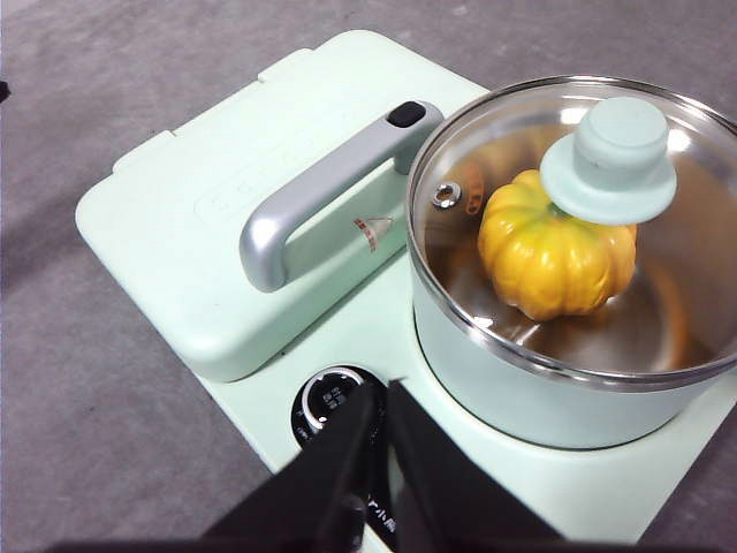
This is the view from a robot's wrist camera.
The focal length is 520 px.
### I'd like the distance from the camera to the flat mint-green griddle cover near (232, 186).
0.317 meters or so.

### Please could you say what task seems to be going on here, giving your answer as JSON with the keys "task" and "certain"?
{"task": "handling or operating a mint-green cooking appliance with a gripper", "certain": false}

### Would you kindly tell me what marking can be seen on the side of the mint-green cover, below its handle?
There is a small triangular mark with red writing on it.

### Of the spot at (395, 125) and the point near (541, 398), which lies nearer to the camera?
The point near (541, 398) is nearer.

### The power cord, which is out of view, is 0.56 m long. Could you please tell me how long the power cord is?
0.56 m

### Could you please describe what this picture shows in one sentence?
A pale mint-green cooking appliance sits on a grey surface, with a closed, silver-handled cover on one side and a glass-lidded pot holding a small yellow-orange pumpkin on the other, while a dark gripper reaches in from the bottom edge.

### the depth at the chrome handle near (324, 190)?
Maybe 0.261 meters.

